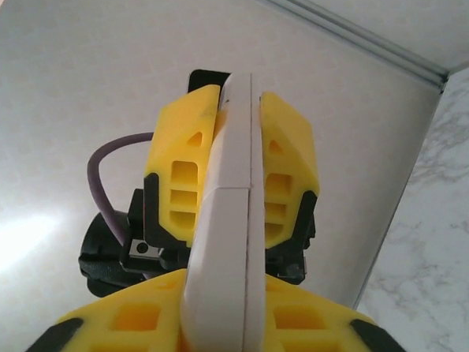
In the robot's wrist image, does the tool tip move up or down to aim at the remote @ x=228, y=237?
Answer:
Up.
What's the lateral misalignment of the remote @ x=228, y=237 relative to the jaws?
Answer:
Right: 0.2 cm.
